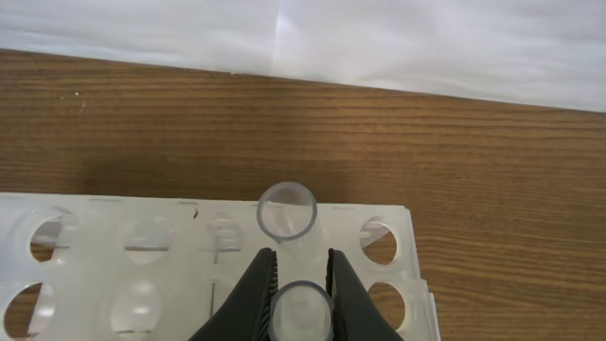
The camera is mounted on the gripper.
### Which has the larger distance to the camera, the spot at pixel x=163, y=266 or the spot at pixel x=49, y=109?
the spot at pixel x=49, y=109

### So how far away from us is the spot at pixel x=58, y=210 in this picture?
approximately 109 millimetres

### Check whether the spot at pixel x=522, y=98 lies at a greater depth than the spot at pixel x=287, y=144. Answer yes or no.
yes

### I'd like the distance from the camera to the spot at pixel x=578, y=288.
approximately 224 millimetres

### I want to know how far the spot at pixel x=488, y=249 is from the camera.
approximately 227 millimetres

